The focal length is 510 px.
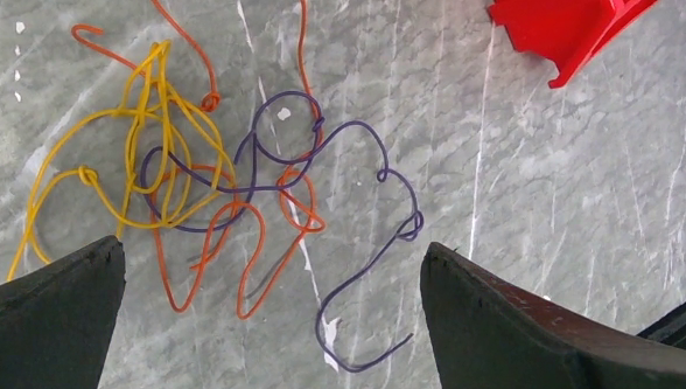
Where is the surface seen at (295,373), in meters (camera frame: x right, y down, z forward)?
(-0.027, 0.101, 0.283)

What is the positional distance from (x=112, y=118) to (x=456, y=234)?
8.62 inches

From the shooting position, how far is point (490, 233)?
1.144 feet

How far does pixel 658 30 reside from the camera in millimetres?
421

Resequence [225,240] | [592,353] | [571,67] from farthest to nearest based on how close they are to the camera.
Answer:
1. [571,67]
2. [225,240]
3. [592,353]

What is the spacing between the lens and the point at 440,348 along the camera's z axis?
133mm

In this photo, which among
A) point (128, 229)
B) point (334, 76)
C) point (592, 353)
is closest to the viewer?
point (592, 353)

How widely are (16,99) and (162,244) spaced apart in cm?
9.1

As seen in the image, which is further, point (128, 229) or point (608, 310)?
point (608, 310)

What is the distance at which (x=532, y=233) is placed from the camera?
36.9 cm

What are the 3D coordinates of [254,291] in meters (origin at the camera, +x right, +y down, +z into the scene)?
(-0.047, 0.052, 0.266)

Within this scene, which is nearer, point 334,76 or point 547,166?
point 334,76

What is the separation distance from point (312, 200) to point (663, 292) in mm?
349

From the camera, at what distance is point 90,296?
0.12 meters

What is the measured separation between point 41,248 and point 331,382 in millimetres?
175

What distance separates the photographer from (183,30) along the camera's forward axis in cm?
23.5

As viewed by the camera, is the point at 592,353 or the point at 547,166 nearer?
the point at 592,353

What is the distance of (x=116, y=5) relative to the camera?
0.719 feet

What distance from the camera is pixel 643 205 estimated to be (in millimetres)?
431

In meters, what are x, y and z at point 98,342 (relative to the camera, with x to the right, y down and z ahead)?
(-0.063, 0.038, 0.125)

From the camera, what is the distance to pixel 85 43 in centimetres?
21.1

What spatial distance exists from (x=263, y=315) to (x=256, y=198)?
64 mm

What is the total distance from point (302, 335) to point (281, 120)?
12.0 cm
